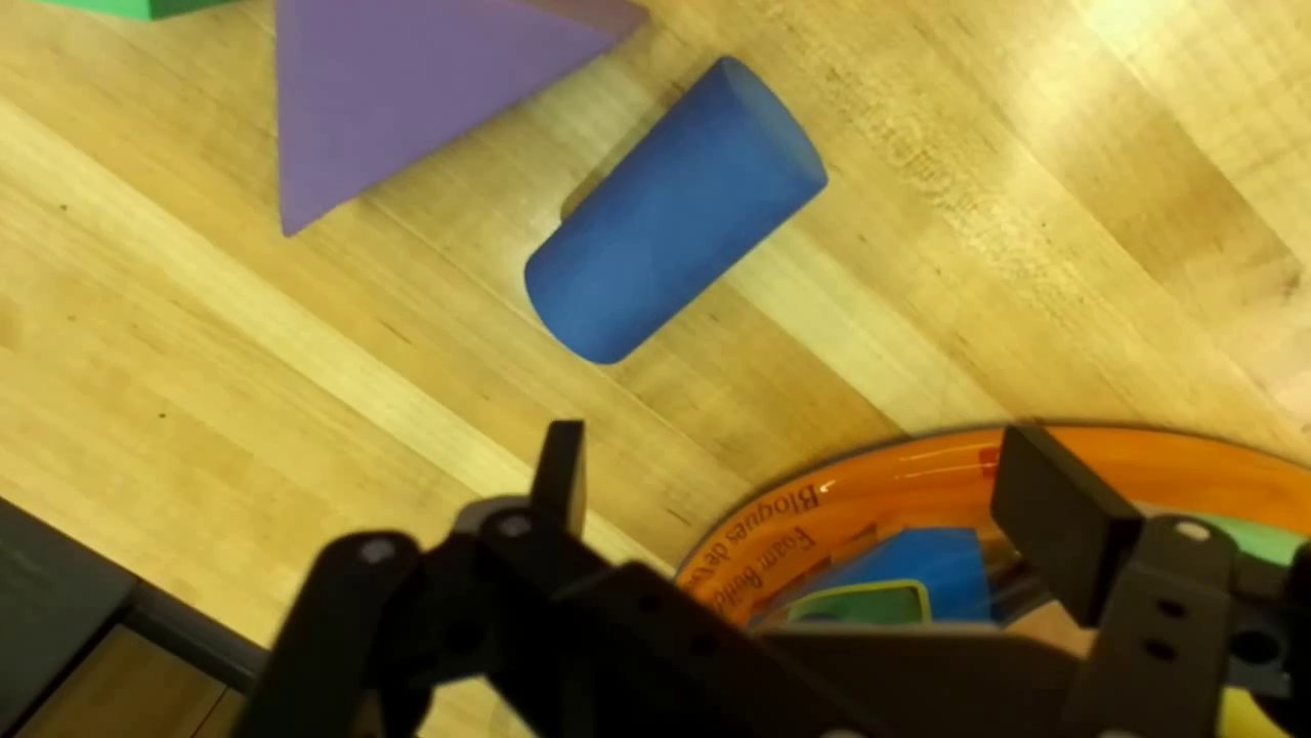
The depth of the purple triangular block at 410,92 is 0.169 metres.
To grasp the blue foam cylinder at 677,215, the gripper must open about 0.038 metres.
Measured from the camera, the blue foam cylinder at 677,215 is 0.176 metres away.
From one end to the other, the blue foam cylinder at 677,215 is roughly 0.081 metres.
The straight-line distance between the blue foam cylinder at 677,215 and the purple triangular block at 410,92 is 0.066 metres.
